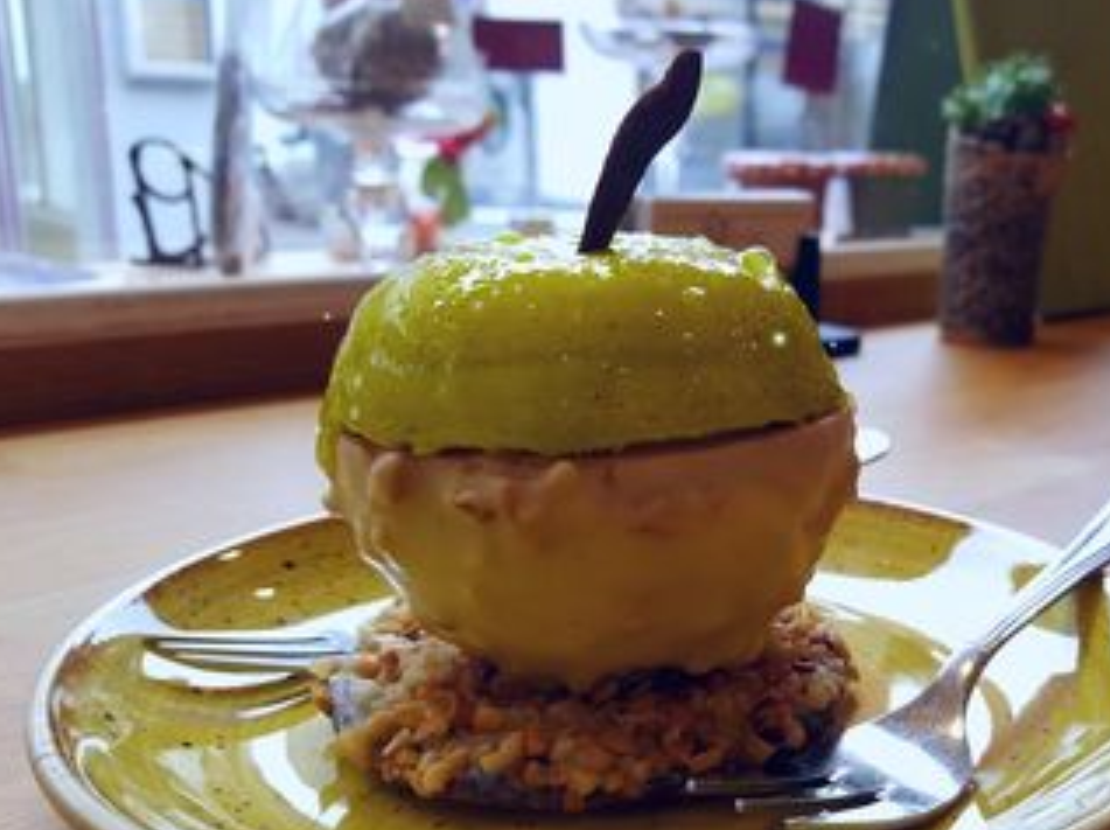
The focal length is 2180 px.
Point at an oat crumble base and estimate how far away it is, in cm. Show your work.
Location: (579, 737)
Opposite edges: (334, 723), (852, 709)
Span in the image = sqrt((852 - 334)^2 + (723 - 709)^2) = 518 px
Actual span: about 8.5 cm
Distance from the camera = focal length * actual span / span in the image = 2180 * 8.5 / 518 = 35.8 cm
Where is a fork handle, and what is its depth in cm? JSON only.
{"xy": [1083, 558], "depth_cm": 42.3}
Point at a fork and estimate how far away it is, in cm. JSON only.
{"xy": [933, 719], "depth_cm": 37.4}
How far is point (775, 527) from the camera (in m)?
0.360
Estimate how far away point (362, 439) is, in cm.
35.8
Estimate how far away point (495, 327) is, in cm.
34.8
